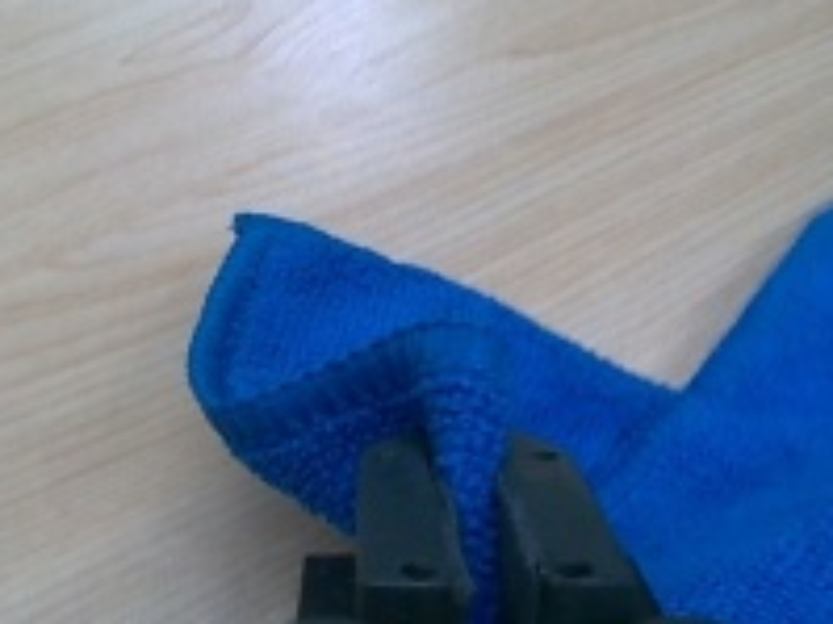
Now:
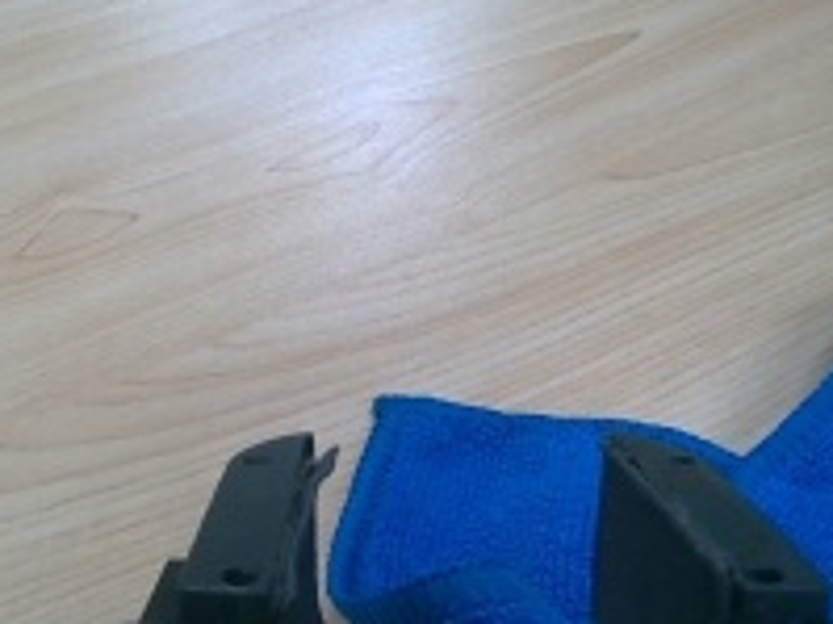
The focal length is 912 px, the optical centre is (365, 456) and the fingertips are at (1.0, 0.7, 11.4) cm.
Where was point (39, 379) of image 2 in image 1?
out of view
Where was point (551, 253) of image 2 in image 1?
[444, 142]
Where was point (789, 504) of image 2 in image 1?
[722, 429]
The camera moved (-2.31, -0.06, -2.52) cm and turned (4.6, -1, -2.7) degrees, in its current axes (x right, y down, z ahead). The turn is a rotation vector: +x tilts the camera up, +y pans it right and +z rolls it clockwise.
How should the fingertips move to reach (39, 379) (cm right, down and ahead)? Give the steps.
Same point in image 1: out of view, so can't triangulate
Estimated depth ~ 20.2 cm
Right of the camera = (x - centre x) * depth / focal length = (39 - 365) * 20.2 / 912 = -7.2 cm
Down from the camera = (y - centre y) * depth / focal length = (379 - 456) * 20.2 / 912 = -1.7 cm
Offset = (right, down, depth) - fingertips = (-7.2, -1.7, 20.2) - (1.0, 0.7, 11.4) = (-8.2, -2.4, 8.8) cm
Between the fingers? no
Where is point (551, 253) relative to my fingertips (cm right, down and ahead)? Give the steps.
Same point in image 1: (444, 142)
Lens distortion: small
Without the rotation = (444, 142) rotated by (-4.6, 1, 2.7) degrees = (471, 226)
Parallax in x = 471 - 551 = -80 px
Pixels from centre = 471 - 365 = 106 px
Depth = (focal length * move right - pixels from centre * move ahead) / parallax = (912 * (-2.31) - 106 * (-2.52)) / (-80) = (-2106.72 - (-267.12)) / (-80) = -1839.6 / (-80) = 23.0 cm
Right of the camera = (x - centre x) * depth / focal length = (551 - 365) * 23.0 / 912 = 4.7 cm
Down from the camera = (y - centre y) * depth / focal length = (253 - 456) * 23.0 / 912 = -5.1 cm
Offset = (right, down, depth) - fingertips = (4.7, -5.1, 23.0) - (1.0, 0.7, 11.4) = (3.7, -5.8, 11.6) cm
Between the fingers? no
